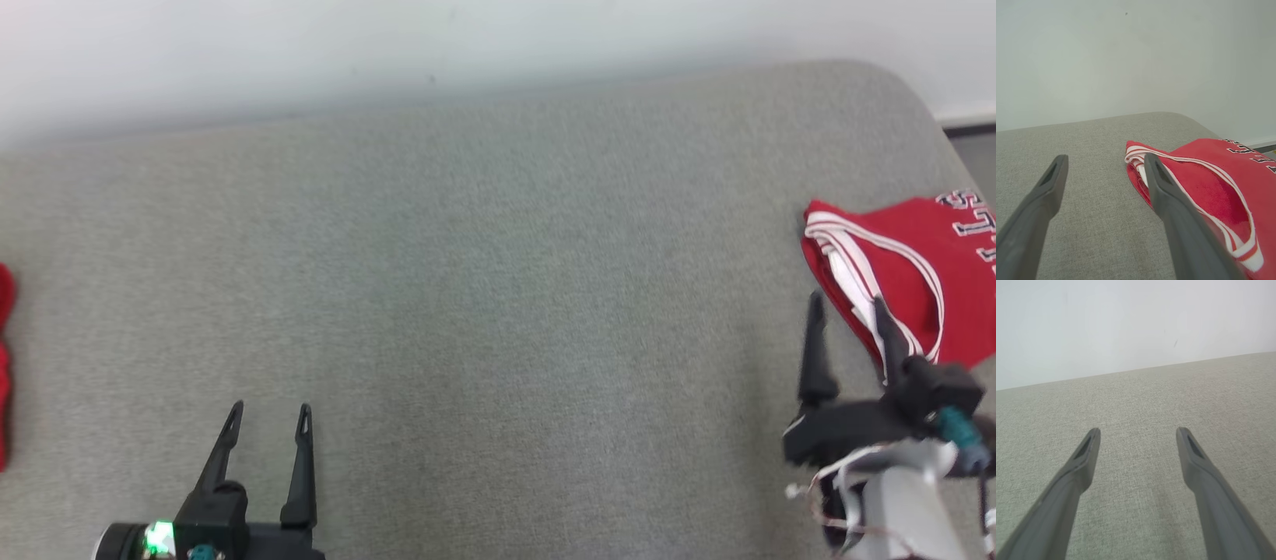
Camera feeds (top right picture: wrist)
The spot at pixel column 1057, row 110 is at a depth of 53.1 centimeters.
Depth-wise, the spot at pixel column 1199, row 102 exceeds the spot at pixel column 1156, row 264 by 53.4 centimeters.
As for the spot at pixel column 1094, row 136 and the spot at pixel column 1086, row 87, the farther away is the spot at pixel column 1086, row 87.
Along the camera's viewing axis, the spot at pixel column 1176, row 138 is 36.0 centimeters out.
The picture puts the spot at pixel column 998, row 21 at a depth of 40.2 centimeters.
